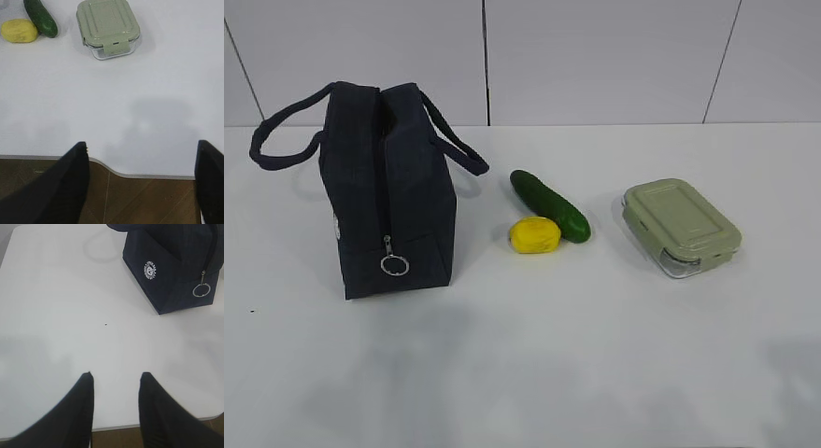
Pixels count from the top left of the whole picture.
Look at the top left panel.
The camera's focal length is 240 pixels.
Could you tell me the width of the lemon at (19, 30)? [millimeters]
46

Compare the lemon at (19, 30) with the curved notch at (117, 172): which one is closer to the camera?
curved notch

